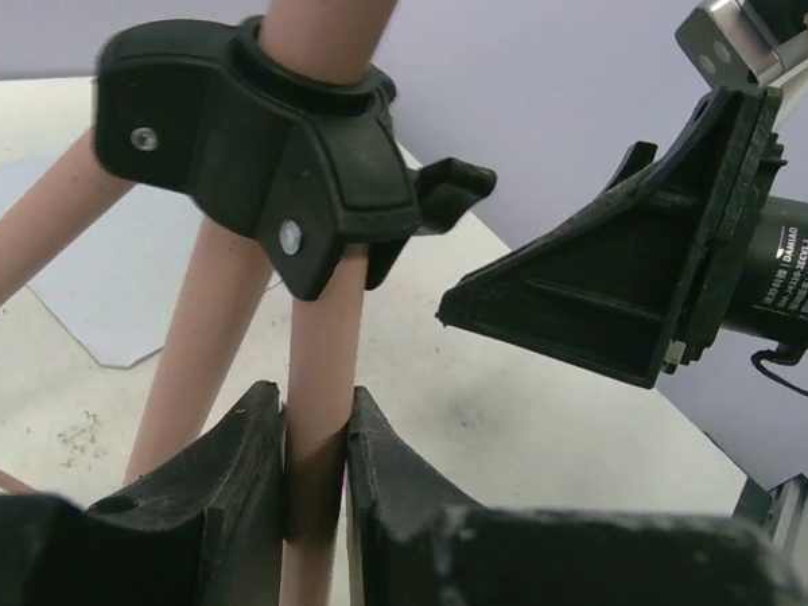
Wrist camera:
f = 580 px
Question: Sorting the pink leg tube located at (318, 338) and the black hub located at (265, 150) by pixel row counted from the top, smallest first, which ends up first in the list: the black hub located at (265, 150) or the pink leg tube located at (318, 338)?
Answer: the black hub

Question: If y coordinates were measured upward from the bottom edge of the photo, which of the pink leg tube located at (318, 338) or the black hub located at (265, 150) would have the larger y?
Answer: the black hub

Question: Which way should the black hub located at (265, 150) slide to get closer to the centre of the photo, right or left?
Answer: right

